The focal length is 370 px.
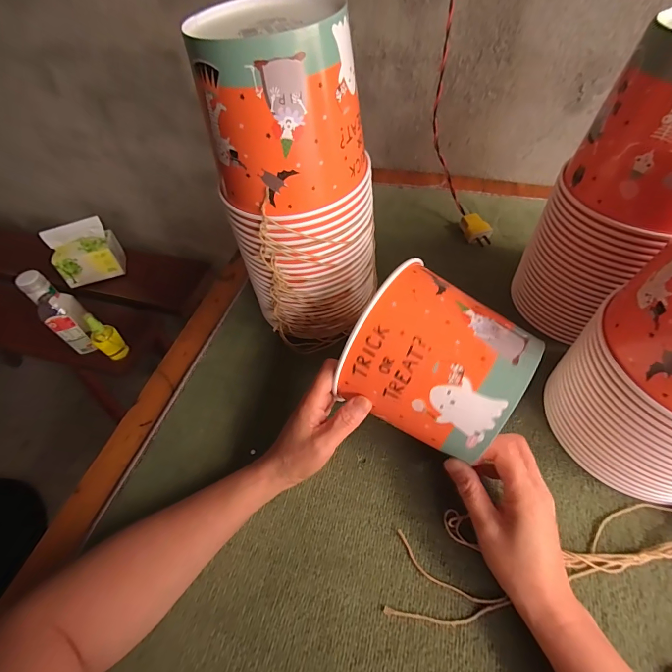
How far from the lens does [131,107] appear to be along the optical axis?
0.840 m

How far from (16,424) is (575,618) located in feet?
5.056

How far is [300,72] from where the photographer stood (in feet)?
0.857

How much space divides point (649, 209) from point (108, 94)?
1.051 m

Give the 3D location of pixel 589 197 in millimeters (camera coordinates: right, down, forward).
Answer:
(243, -134, 351)

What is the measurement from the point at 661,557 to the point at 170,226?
1.218m

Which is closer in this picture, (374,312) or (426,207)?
(374,312)

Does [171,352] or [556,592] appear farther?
[171,352]

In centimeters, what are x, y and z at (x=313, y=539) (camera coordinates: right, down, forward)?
(-2.2, 19.1, 35.2)

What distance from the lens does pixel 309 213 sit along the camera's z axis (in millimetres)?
340

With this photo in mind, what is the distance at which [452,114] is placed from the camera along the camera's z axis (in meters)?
0.632

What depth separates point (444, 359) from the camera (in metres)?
0.295

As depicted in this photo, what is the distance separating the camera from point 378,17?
0.558 metres

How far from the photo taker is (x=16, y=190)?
111.3 cm

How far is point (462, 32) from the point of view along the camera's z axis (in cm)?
54.4

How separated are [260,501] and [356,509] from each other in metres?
0.094

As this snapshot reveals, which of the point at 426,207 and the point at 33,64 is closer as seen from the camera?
the point at 426,207

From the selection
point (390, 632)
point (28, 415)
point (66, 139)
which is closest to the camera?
point (390, 632)

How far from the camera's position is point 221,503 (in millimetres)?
332

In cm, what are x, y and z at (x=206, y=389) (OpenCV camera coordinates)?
(-16.1, 6.6, 45.2)

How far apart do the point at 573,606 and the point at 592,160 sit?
37.6cm

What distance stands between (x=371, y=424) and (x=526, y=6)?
0.612m

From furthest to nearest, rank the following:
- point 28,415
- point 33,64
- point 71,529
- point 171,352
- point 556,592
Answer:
point 28,415 > point 33,64 > point 171,352 > point 71,529 > point 556,592
